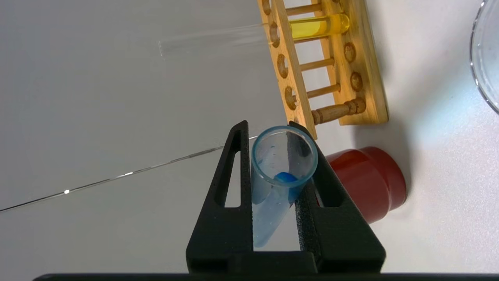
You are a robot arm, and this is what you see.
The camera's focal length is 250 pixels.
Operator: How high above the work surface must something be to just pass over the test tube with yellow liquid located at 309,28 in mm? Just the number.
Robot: 68
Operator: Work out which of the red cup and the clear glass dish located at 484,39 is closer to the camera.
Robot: clear glass dish
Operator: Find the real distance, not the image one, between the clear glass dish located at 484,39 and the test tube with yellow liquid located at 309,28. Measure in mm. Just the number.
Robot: 123
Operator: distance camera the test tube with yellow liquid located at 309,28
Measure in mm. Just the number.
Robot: 229
